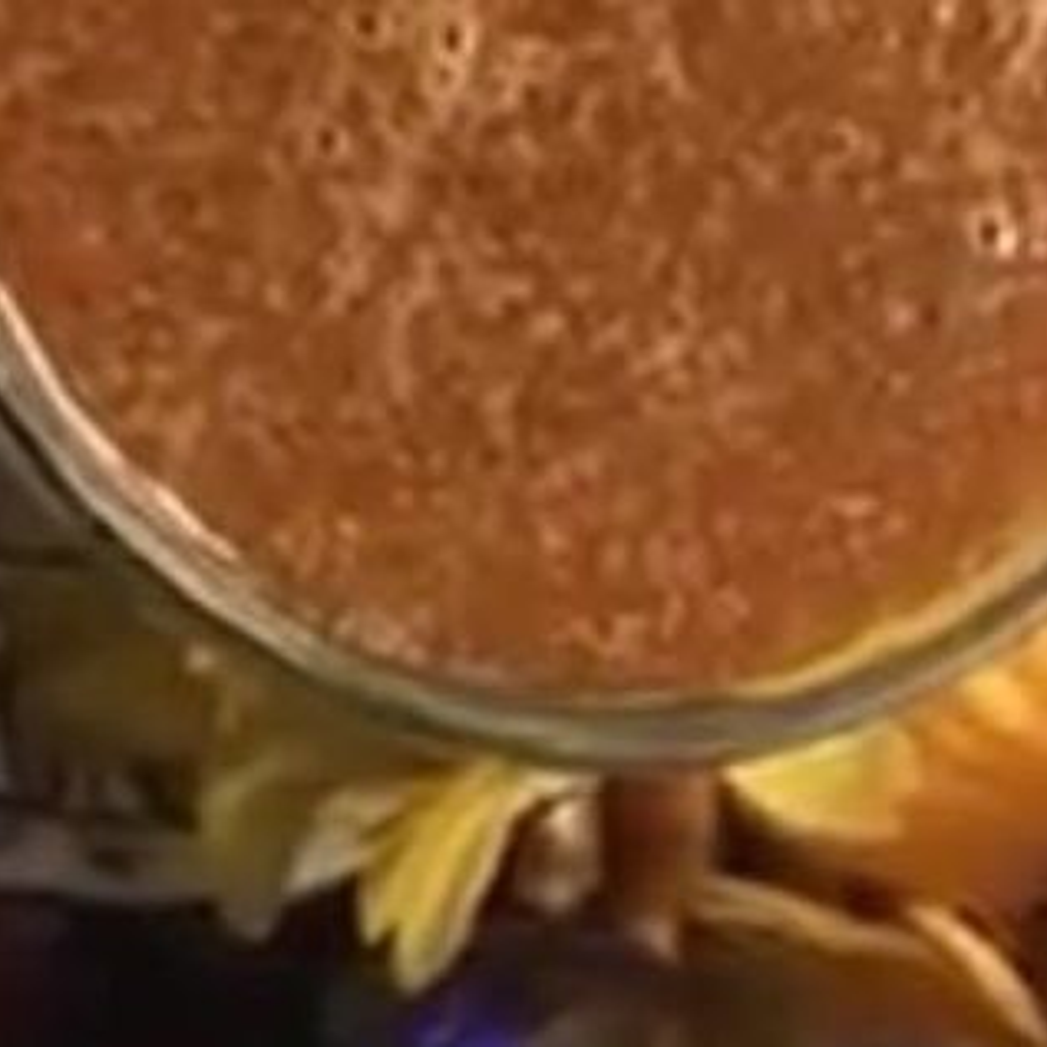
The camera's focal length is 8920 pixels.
What depth would a depth sensor at the camera report for the yellow flower at pixel 358,827?
around 54.0 cm
